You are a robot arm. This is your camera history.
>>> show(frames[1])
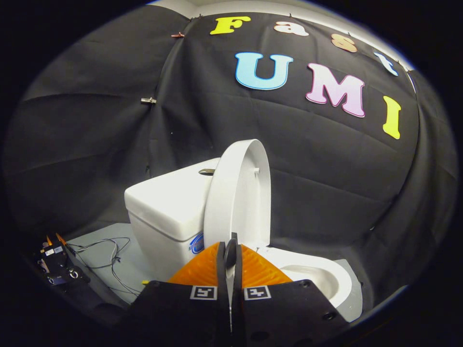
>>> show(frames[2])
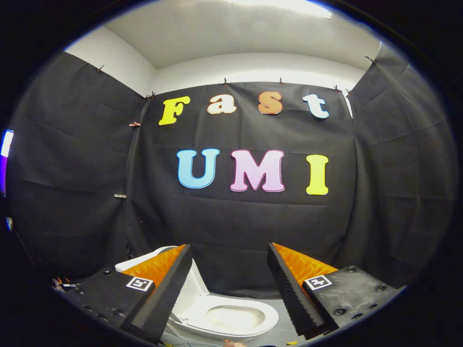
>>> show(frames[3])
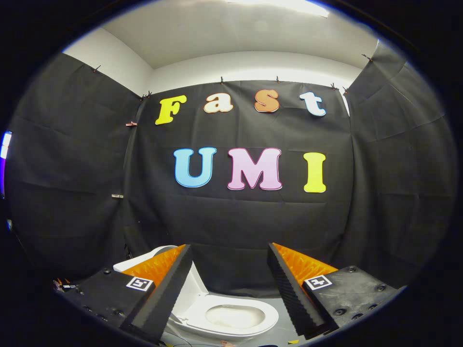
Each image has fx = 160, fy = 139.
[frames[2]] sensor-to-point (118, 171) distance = 1090 mm
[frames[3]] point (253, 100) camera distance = 1152 mm
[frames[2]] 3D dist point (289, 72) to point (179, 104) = 1199 mm
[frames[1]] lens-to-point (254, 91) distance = 701 mm
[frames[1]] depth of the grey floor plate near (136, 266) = 564 mm
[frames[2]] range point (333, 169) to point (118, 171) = 1611 mm
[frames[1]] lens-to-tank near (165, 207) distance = 163 mm
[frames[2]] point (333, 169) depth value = 854 mm
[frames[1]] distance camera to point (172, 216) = 153 mm
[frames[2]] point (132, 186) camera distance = 1135 mm
